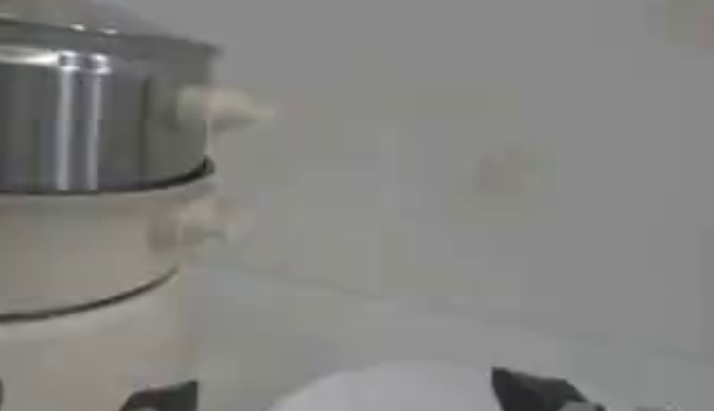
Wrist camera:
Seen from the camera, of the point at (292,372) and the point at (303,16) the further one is the point at (303,16).
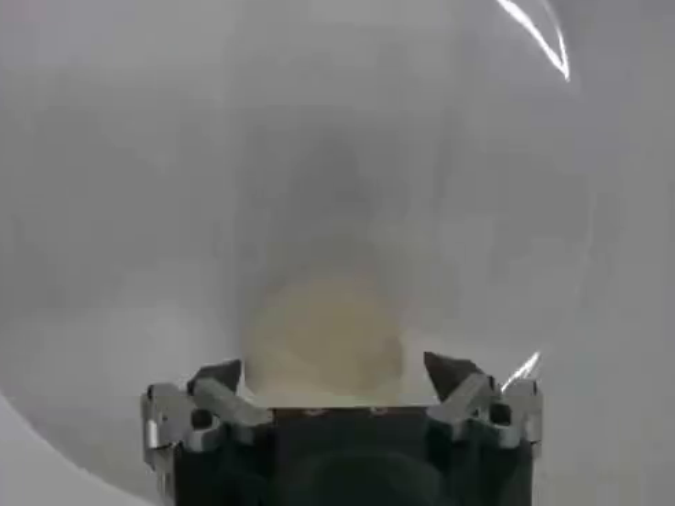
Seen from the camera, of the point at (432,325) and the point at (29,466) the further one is the point at (432,325).
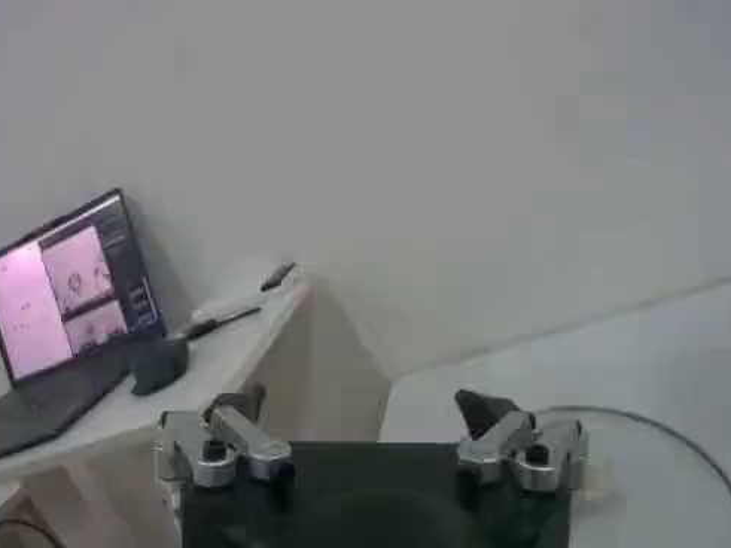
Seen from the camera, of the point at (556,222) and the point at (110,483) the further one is the point at (110,483).
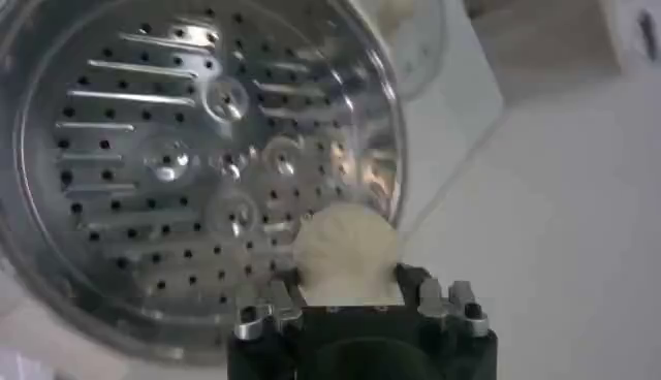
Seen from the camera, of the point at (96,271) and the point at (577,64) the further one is the point at (577,64).
